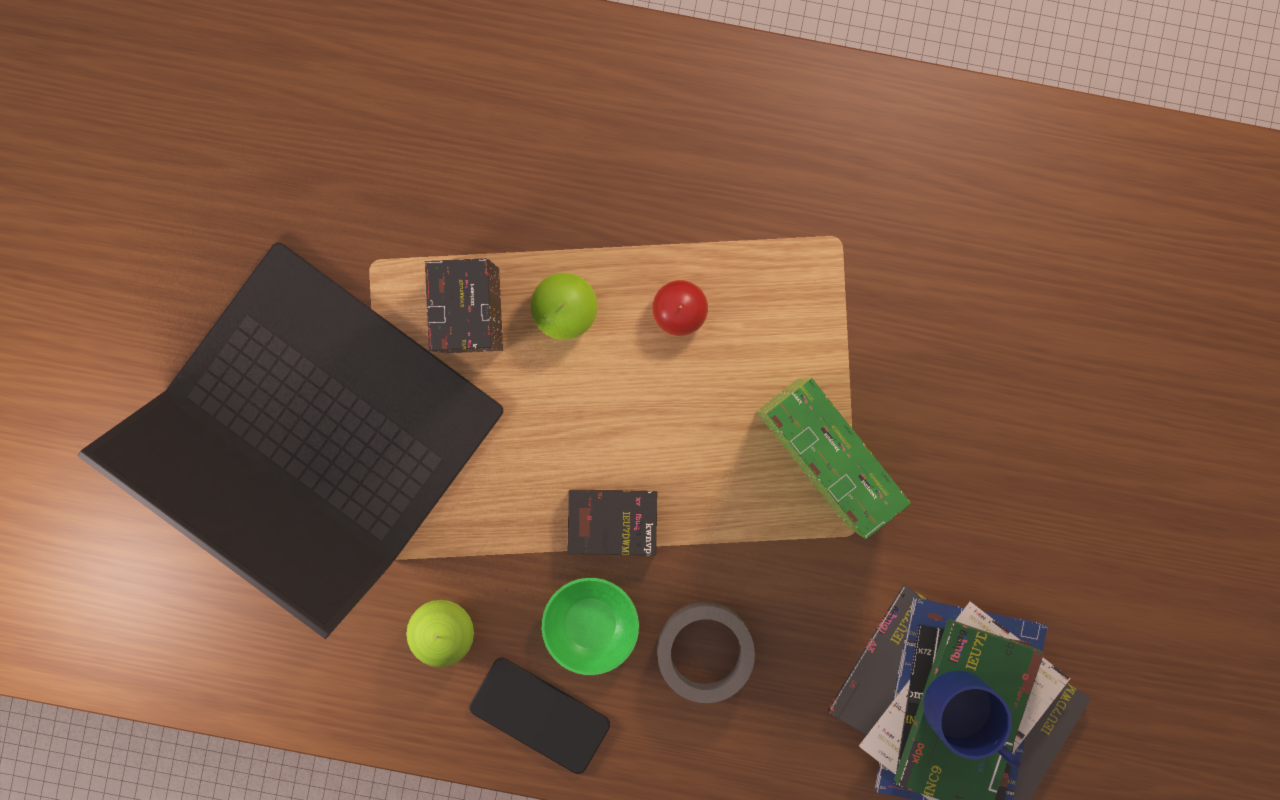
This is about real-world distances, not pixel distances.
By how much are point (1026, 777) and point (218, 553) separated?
89.4 cm

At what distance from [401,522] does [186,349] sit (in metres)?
0.302

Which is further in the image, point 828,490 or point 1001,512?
point 1001,512

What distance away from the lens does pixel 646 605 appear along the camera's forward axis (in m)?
2.256

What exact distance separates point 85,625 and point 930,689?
3.008 feet

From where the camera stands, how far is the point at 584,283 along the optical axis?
220.5 centimetres

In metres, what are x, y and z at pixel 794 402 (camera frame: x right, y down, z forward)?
(0.154, 0.002, 2.056)

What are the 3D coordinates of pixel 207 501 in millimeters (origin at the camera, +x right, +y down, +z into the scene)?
(-446, 105, 2127)

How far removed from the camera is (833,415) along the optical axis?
2056 mm

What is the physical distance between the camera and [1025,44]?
2960 mm

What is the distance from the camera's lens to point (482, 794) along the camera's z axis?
2.967m

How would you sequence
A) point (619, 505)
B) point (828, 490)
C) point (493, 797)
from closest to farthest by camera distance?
point (828, 490) < point (619, 505) < point (493, 797)

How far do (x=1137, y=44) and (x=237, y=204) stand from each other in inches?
54.47

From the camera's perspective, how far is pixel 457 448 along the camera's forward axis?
2243mm

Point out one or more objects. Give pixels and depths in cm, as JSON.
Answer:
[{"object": "mug", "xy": [969, 716], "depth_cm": 215.3}]

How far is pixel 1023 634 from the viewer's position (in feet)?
7.254

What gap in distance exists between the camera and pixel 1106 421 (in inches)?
88.74

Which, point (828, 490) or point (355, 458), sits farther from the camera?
point (355, 458)
